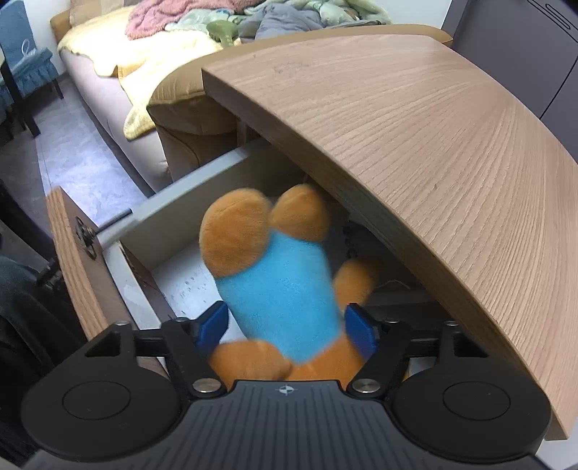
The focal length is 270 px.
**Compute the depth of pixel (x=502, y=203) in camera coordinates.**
That's 6.2 inches.

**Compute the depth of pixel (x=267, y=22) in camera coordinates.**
That's 19.4 inches.

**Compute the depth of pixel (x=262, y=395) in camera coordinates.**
That's 2.2 inches.

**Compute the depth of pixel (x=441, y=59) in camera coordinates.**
That's 11.7 inches.

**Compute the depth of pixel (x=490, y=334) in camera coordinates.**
That's 4.6 inches.

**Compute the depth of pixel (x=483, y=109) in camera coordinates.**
That's 9.1 inches.

